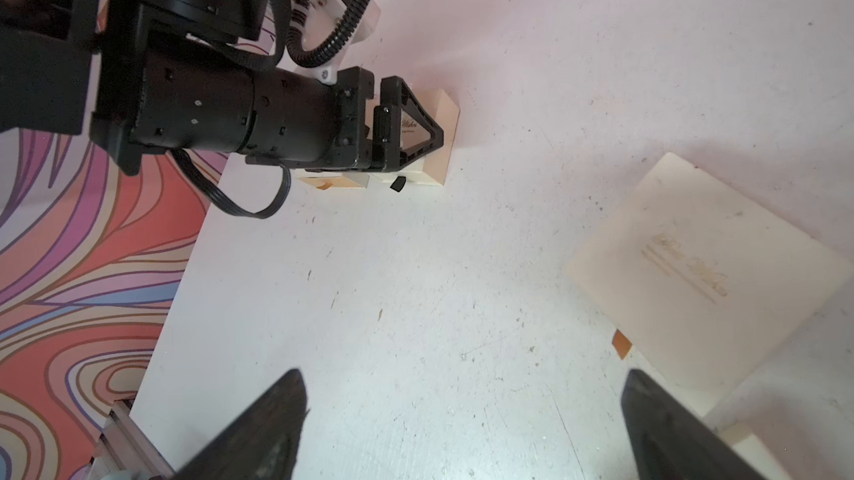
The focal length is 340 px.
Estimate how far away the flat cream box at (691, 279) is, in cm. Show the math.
Physical span ≈ 9.2 cm
Edges: (629, 340), (766, 208)
Span in the image = sqrt((766 - 629)^2 + (340 - 208)^2) = 190 px
Depth = focal length * physical span / span in the image = 340 * 9.2 / 190 = 16.5 cm
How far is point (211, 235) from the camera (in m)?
0.549
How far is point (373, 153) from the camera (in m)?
0.258
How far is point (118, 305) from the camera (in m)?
0.537
